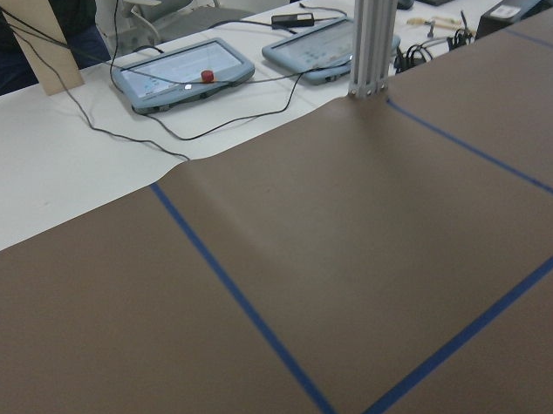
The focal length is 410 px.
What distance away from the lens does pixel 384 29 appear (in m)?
0.610

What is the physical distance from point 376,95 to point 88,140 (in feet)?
1.894

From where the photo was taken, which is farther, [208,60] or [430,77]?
[208,60]

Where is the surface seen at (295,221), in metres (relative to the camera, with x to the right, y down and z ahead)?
(0.023, 0.018, 0.498)

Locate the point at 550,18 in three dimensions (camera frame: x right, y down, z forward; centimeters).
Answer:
(59.8, -41.1, 87.8)

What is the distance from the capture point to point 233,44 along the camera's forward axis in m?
1.122

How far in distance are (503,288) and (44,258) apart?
514mm

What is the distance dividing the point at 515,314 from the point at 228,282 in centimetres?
29.0

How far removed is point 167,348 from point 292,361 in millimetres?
122

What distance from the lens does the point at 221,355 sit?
38.4 cm

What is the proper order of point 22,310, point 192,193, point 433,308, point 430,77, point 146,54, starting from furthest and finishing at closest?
point 146,54
point 430,77
point 192,193
point 22,310
point 433,308

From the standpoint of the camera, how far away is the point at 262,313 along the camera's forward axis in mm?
412

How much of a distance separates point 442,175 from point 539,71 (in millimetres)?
362

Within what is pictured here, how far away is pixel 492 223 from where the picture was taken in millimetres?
475

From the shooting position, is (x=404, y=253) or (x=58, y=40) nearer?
(x=404, y=253)

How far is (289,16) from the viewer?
1193mm

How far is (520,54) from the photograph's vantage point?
2.508 feet

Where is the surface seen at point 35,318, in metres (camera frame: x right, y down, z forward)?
(-0.254, 0.118, 0.425)

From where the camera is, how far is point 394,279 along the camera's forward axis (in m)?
0.430

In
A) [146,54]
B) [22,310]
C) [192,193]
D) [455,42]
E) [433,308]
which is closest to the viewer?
[433,308]

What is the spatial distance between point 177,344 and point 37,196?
0.489 metres

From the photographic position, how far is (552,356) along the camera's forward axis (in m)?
0.361

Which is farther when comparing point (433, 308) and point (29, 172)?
point (29, 172)
